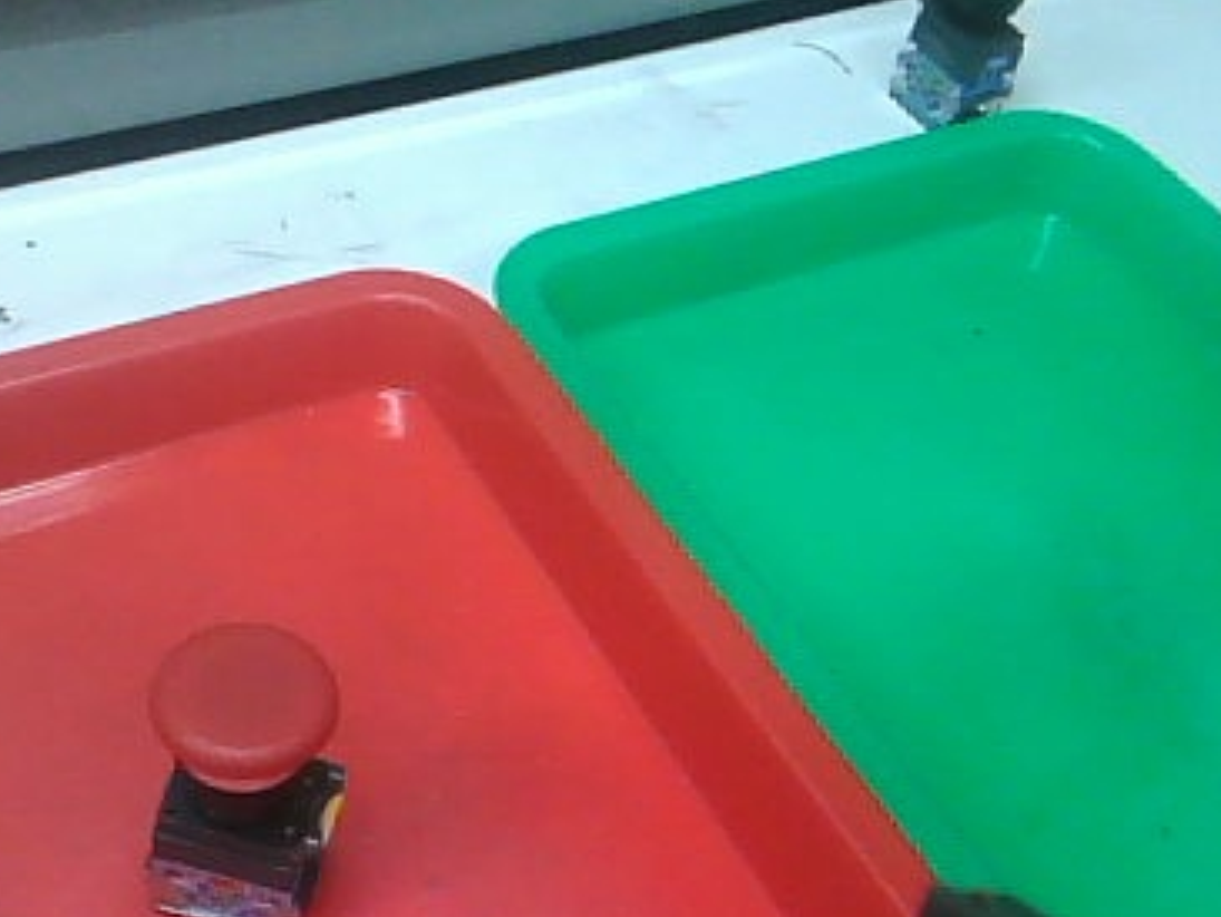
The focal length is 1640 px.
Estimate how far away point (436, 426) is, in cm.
49.3
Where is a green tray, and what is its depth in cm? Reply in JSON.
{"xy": [1155, 590], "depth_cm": 48.7}
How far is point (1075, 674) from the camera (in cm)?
46.2
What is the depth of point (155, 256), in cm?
53.5
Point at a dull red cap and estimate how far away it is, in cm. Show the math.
Pixel: (239, 701)
Edge pixels: (177, 760), (309, 646)
Apparent size = √((309 - 177)² + (760 - 646)²) = 174 px
Real size ≈ 3.6 cm
Distance = focal length × real size / apparent size = 1640 × 3.6 / 174 = 33.9 cm
